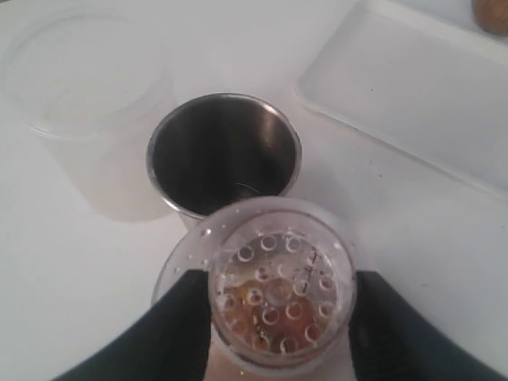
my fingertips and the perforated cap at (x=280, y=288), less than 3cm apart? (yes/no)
yes
